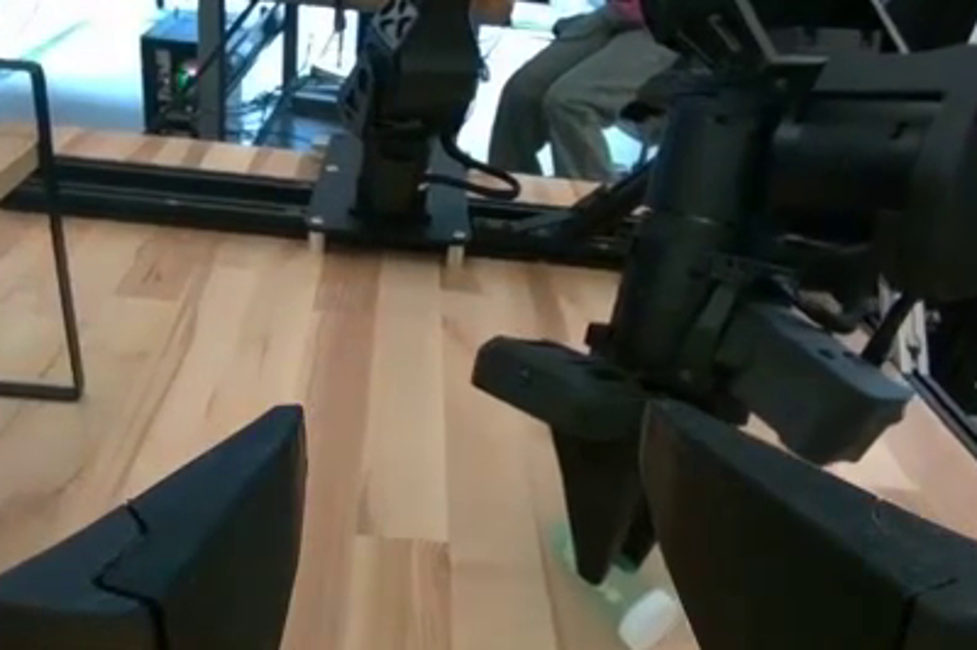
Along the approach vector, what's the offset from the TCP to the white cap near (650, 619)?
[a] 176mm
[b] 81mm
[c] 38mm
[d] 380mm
a
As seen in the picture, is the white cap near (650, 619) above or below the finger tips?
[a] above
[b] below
b
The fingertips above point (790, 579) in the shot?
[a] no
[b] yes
b
